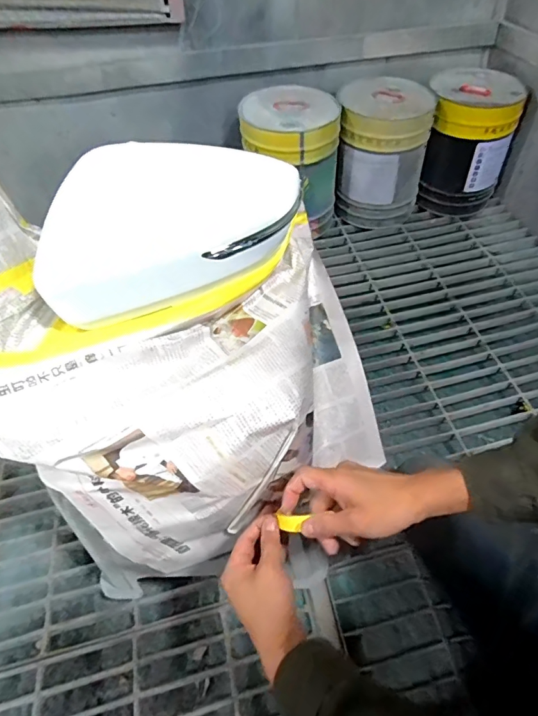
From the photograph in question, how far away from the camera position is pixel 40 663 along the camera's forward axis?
72.0cm

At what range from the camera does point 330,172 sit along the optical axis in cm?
114.6

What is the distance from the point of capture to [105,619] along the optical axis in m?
0.774

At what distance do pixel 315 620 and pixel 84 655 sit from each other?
1.197 ft

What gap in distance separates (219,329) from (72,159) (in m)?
0.986

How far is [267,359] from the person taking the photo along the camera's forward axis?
1.474 ft

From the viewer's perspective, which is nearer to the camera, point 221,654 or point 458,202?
point 221,654

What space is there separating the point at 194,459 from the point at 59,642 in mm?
544

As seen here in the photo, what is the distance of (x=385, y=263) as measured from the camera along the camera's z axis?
1.210 meters

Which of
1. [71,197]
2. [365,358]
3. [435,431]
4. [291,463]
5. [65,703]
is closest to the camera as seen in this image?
[71,197]

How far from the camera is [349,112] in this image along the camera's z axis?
1045 mm

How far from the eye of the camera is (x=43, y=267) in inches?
15.85

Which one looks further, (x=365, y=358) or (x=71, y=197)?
(x=365, y=358)

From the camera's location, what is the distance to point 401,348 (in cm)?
102.7

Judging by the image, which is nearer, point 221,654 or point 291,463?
point 291,463

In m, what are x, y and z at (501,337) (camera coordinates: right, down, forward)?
(0.576, -0.053, 1.035)

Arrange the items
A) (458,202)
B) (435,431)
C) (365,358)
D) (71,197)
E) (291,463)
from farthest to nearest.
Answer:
(458,202), (365,358), (435,431), (291,463), (71,197)

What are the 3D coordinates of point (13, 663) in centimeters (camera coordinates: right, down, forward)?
(-38.8, 46.6, 74.2)

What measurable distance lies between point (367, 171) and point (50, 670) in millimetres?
1208

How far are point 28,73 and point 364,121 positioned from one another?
79.1 cm

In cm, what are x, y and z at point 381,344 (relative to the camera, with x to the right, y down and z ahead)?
(27.8, -3.6, 105.0)

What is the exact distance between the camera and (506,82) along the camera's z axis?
43.04 inches

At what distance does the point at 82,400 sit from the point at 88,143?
3.278 feet
